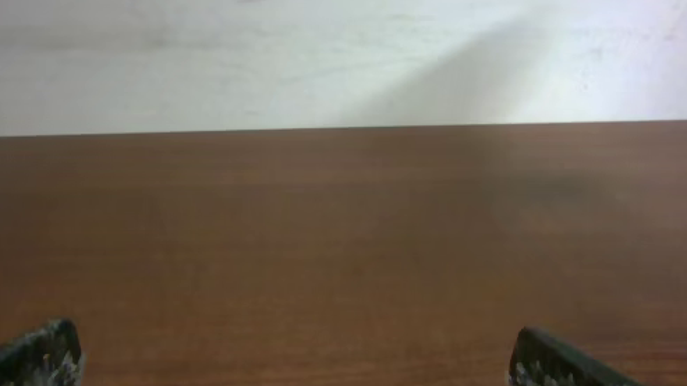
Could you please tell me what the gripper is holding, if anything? Nothing
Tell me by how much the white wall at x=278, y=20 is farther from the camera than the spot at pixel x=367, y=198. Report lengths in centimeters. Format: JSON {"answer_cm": 7.4}
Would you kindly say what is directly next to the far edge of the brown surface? A pale, whitish surface
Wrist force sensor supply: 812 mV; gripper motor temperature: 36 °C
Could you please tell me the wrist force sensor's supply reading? The wrist force sensor's supply reading is 812 mV.
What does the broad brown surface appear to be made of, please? Wood or wood-look material
